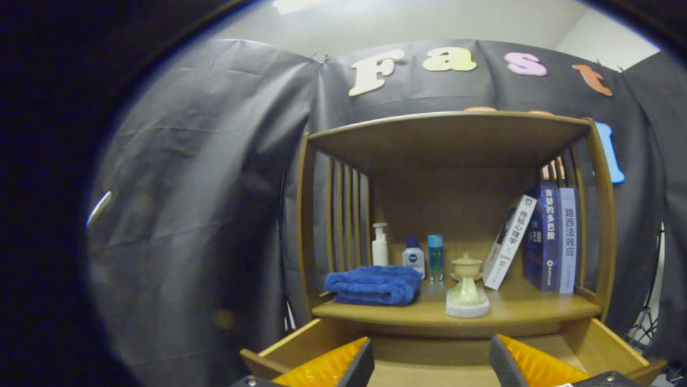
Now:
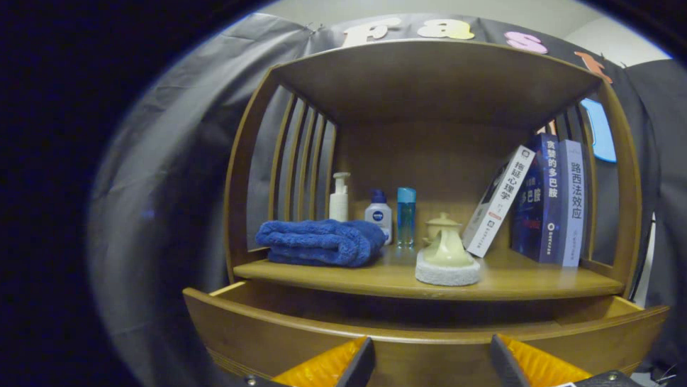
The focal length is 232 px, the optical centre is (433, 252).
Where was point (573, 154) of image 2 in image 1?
[566, 200]
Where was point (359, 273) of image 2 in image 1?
[406, 310]
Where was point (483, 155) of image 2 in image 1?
[497, 196]
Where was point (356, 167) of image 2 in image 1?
[390, 213]
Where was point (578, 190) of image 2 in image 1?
[571, 232]
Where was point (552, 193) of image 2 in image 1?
[550, 236]
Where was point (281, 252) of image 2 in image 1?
[347, 296]
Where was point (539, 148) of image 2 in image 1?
[539, 197]
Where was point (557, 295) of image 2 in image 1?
[544, 321]
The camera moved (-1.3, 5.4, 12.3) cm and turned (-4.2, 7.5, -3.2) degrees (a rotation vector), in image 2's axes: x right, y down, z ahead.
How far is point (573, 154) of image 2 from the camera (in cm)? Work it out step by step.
Match in image 1: (566, 200)
Lens distortion: too large to triangulate
Depth by eye ≈ 30.6 cm
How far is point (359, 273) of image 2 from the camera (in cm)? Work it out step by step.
Match in image 1: (406, 310)
Lens distortion: too large to triangulate
Depth by eye ≈ 26.5 cm
